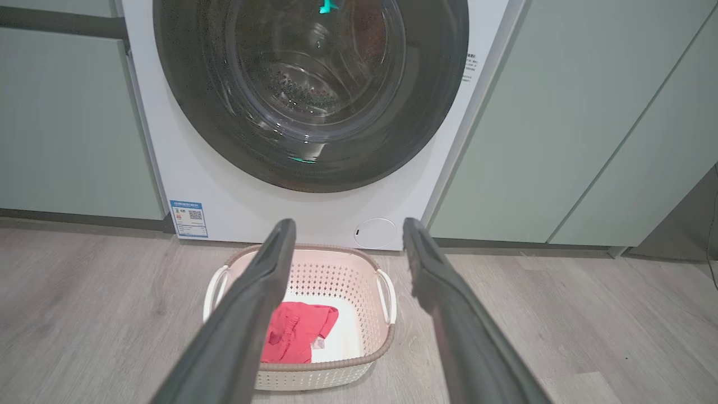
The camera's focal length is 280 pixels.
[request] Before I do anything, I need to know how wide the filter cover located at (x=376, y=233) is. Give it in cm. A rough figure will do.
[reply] 11cm
